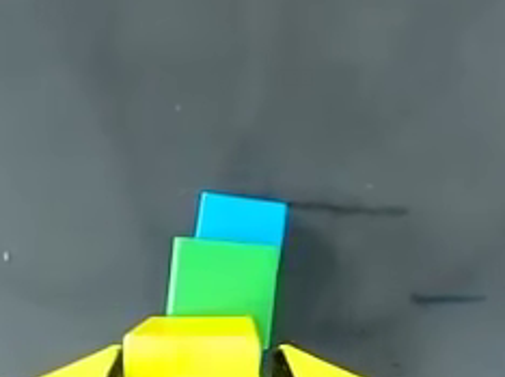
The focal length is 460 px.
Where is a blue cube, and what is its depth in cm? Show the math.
Location: (229, 218)
Opposite edges: (199, 214), (283, 223)
Apparent size = √((283 - 199)² + (223 - 214)²) = 84 px
Physical size ≈ 2.9 cm
Distance from the camera = focal length × physical size / apparent size = 460 × 2.9 / 84 = 15.9 cm
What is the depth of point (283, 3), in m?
0.199
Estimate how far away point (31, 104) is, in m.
0.200
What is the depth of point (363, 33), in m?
0.194
